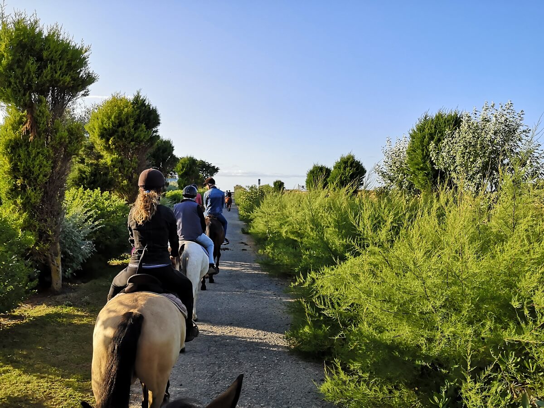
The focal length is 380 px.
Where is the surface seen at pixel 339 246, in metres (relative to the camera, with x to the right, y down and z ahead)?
(1.04, 0.65, 5.79)

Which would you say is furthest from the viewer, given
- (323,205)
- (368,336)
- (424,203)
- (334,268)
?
(323,205)

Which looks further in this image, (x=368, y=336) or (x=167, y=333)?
(x=368, y=336)

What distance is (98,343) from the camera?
111 inches

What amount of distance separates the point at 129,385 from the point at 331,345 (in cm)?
327

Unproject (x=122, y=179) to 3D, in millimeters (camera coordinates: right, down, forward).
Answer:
(-5625, -928, 14086)

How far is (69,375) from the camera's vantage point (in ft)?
15.0

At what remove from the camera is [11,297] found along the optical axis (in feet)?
18.1

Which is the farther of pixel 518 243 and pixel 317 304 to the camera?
pixel 317 304

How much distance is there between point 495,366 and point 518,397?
14.3 inches

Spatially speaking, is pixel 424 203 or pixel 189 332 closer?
pixel 189 332

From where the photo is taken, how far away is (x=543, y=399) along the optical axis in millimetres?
2479

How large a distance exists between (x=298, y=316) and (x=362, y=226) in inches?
90.8

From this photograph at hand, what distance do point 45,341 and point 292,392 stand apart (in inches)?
145

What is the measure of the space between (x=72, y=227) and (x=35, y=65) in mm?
3441

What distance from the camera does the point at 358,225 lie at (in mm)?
6258

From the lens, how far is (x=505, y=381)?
2.82 m

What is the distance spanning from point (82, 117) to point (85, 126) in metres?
24.3

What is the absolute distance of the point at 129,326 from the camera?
277 cm

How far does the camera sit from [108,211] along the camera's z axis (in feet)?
33.3

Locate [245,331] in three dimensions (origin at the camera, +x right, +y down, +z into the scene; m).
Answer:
(-0.46, 2.26, 6.64)

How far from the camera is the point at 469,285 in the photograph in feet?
10.1

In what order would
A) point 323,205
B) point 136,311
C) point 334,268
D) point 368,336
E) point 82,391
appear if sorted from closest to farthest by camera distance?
point 136,311
point 368,336
point 82,391
point 334,268
point 323,205
